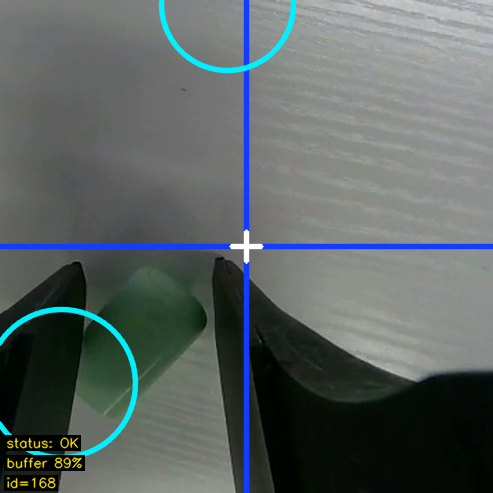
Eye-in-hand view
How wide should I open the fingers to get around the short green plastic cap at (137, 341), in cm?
2.3 cm
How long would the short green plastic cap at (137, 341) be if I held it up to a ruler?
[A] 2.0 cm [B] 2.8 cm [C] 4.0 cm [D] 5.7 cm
C
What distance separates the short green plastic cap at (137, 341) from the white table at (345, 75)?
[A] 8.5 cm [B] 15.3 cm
A
